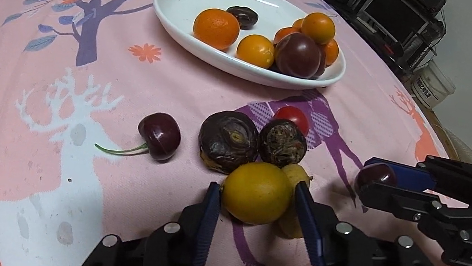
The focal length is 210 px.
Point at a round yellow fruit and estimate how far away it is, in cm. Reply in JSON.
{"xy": [256, 197], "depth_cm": 10.9}
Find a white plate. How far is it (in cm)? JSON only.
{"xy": [191, 1], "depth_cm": 24.0}
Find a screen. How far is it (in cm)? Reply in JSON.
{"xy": [391, 15], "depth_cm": 107.7}
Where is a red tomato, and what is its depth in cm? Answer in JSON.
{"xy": [293, 117], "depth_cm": 16.4}
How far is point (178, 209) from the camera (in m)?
0.12
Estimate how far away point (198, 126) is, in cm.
15.2
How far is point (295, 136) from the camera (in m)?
0.15
